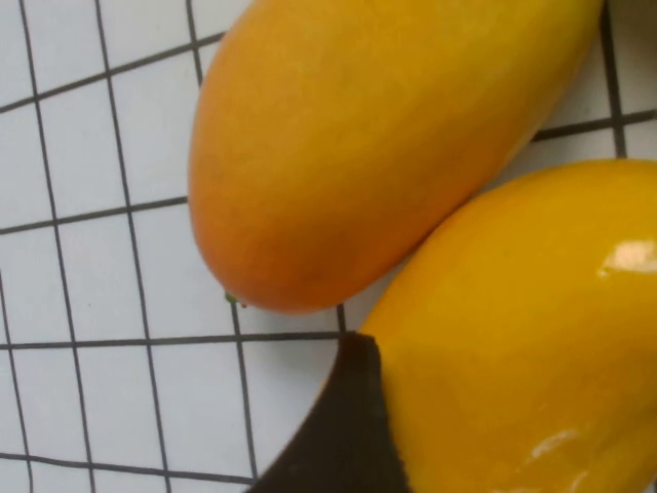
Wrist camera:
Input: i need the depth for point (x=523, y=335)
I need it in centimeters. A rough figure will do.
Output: 12 cm
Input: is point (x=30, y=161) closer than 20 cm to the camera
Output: nope
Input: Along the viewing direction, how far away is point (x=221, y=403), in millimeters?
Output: 218 mm
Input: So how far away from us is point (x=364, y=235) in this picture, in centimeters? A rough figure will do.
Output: 14 cm
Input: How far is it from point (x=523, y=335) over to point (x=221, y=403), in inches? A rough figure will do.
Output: 5 in
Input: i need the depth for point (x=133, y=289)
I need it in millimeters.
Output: 233 mm
